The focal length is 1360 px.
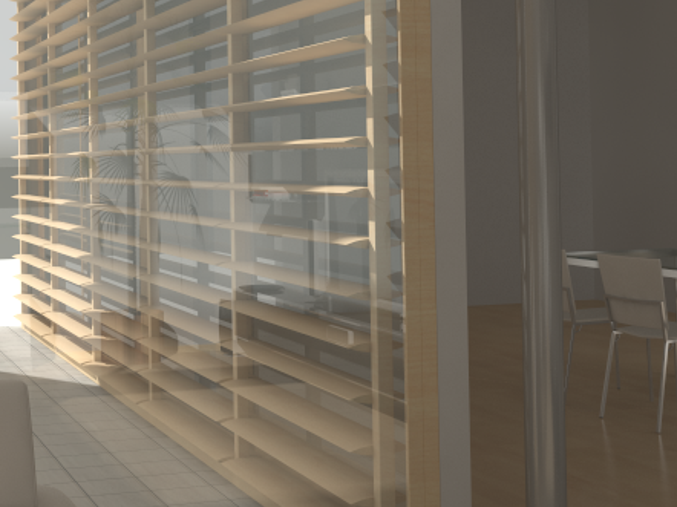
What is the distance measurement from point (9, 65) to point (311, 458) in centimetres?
141

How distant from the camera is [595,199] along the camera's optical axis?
40.8 feet

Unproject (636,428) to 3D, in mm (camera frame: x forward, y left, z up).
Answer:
(6705, -1400, -817)

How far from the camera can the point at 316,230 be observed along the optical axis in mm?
3937

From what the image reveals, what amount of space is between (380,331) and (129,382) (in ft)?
2.50

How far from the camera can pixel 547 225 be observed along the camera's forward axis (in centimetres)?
414

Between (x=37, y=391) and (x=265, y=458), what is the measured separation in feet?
2.26

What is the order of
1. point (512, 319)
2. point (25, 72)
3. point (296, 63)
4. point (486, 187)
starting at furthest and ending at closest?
point (486, 187) > point (512, 319) > point (296, 63) > point (25, 72)

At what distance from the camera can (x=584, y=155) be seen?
12.4 meters

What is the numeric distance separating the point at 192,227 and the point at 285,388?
538 mm

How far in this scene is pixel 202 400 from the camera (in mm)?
3838

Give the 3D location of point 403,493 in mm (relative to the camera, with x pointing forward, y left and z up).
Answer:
(4085, -185, -698)

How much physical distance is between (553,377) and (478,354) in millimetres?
4968

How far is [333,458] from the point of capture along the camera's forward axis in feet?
13.1

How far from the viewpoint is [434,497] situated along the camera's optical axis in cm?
412

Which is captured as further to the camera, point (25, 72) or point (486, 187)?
point (486, 187)

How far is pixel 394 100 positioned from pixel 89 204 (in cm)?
96

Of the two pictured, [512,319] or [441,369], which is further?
[512,319]

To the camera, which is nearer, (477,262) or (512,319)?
(512,319)

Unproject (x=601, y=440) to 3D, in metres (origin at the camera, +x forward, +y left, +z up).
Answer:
(6.42, -1.18, -0.84)

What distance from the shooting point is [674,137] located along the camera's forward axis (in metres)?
11.3

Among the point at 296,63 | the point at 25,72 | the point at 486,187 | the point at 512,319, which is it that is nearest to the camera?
the point at 25,72

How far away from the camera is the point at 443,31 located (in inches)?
159
